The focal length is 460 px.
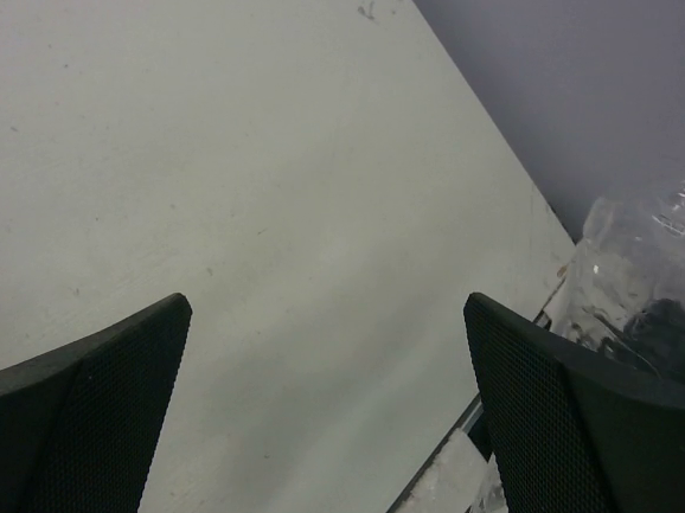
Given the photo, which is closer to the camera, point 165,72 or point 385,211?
point 165,72

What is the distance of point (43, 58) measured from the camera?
380mm

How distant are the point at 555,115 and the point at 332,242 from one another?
1.305 feet

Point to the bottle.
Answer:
[653, 271]

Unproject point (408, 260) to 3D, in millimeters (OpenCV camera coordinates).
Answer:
(72, 4, 506)

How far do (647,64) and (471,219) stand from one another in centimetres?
27.6

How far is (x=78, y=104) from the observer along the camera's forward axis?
384 millimetres

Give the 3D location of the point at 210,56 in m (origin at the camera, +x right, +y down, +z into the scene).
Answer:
(-0.132, -0.200, 0.457)

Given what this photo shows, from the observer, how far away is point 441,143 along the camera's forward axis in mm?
585

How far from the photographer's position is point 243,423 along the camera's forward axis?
37.8cm

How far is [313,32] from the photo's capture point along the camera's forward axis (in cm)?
53.3

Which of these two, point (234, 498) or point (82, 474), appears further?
point (234, 498)

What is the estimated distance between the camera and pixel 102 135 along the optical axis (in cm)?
38.6

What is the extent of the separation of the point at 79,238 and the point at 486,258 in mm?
434

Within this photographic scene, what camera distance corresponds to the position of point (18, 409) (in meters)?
0.072

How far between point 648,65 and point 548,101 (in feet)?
0.411

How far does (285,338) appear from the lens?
0.415 m

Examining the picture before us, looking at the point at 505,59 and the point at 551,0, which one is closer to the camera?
the point at 551,0
